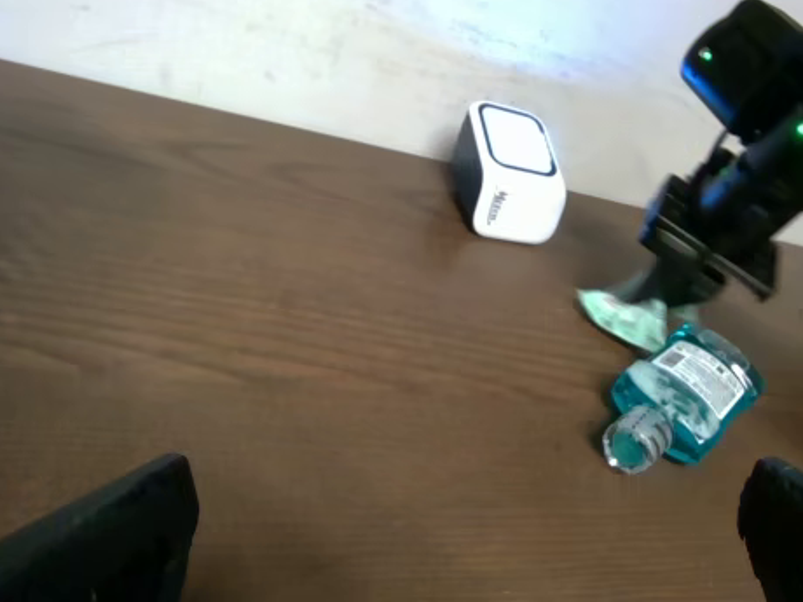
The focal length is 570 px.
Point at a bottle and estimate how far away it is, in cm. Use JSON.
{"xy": [683, 391], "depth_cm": 36.5}
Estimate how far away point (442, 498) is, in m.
0.28
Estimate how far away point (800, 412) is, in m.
0.47
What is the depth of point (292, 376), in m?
0.31
